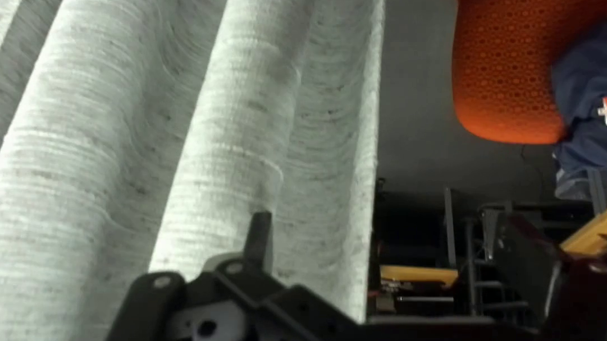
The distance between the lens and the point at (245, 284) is 10.7 centimetres.
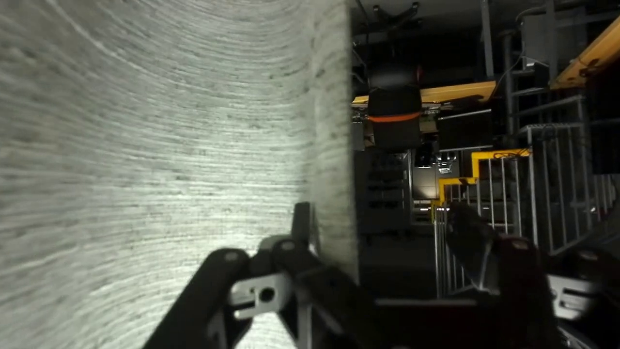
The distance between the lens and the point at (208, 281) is 10.2 centimetres.
